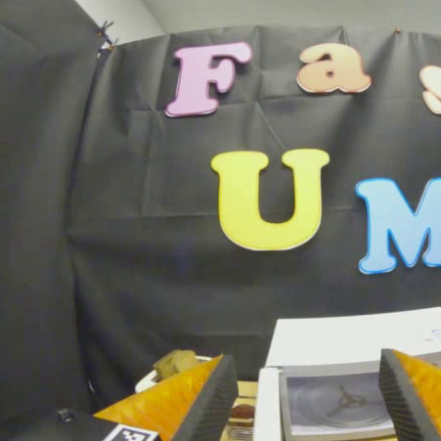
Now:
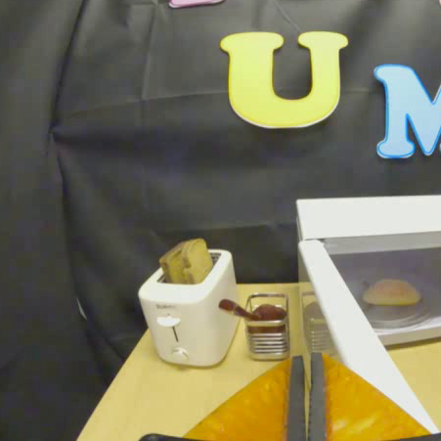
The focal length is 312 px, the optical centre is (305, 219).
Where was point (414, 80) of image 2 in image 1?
[395, 193]
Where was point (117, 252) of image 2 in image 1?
[124, 347]
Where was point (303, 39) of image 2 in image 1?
[287, 158]
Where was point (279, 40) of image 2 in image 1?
[264, 160]
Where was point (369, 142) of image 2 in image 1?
[351, 259]
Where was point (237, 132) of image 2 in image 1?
[229, 252]
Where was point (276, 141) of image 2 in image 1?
[265, 259]
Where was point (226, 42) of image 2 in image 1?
[216, 161]
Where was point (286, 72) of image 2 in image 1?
[272, 194]
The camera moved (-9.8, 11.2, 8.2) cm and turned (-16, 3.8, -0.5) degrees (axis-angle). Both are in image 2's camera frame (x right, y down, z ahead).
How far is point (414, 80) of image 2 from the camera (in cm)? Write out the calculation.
Same point in image 1: (395, 193)
Lens distortion: too large to triangulate
Depth by eye ≈ 77.0 cm
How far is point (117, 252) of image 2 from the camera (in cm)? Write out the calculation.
Same point in image 1: (124, 347)
Lens distortion: too large to triangulate
Depth by eye ≈ 74.3 cm
